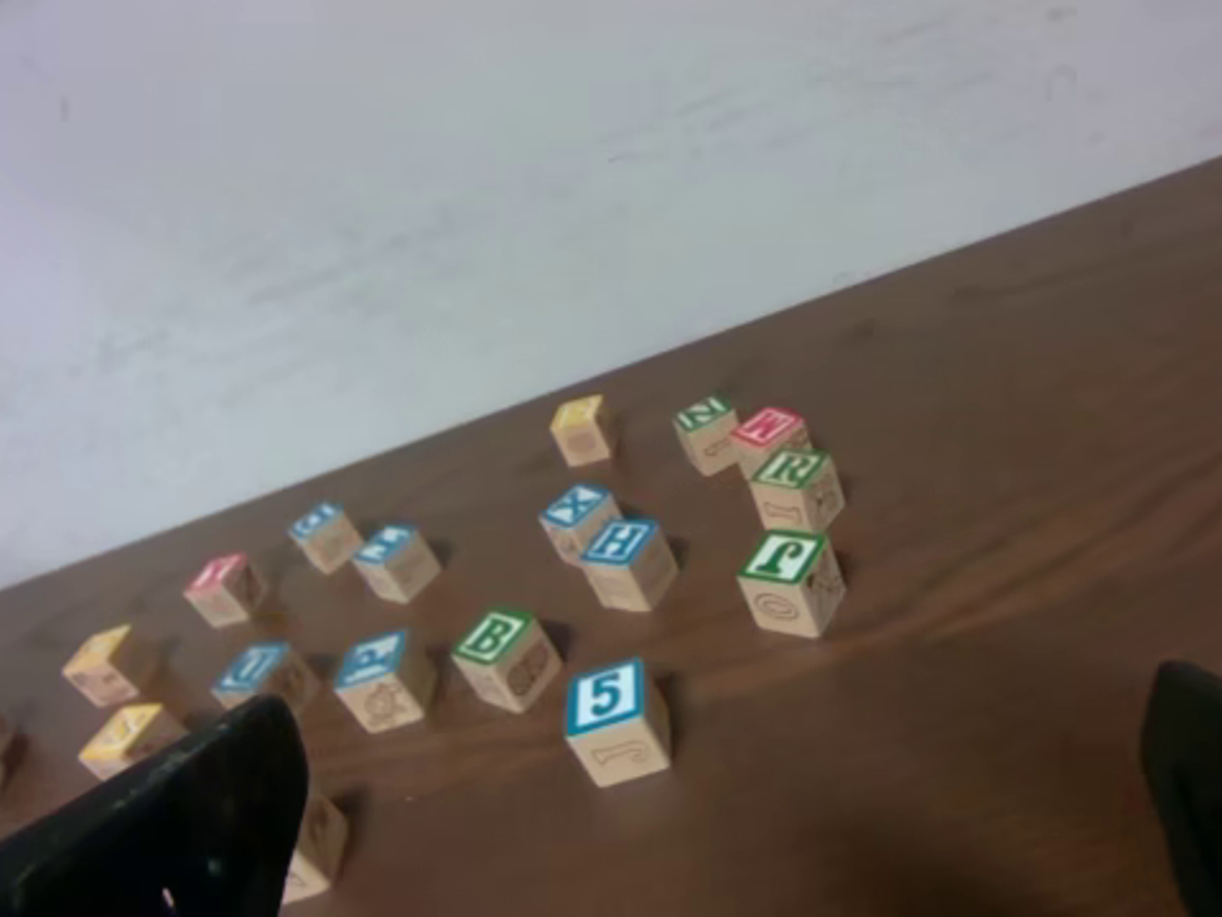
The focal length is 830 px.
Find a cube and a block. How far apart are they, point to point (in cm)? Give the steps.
Cube: at (793, 584), depth ≈ 32.1 cm
Block: at (617, 722), depth ≈ 29.1 cm
Gap across the image ≈ 7.9 cm
Depth gap = 32.1 − 29.1 = 3.0 cm
Straight-line distance = √(gap across the image² + depth gap²) = √(7.9² + 3.0²) = 8.5 cm
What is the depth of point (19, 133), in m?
0.52
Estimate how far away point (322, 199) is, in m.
0.55
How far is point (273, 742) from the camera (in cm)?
8.8
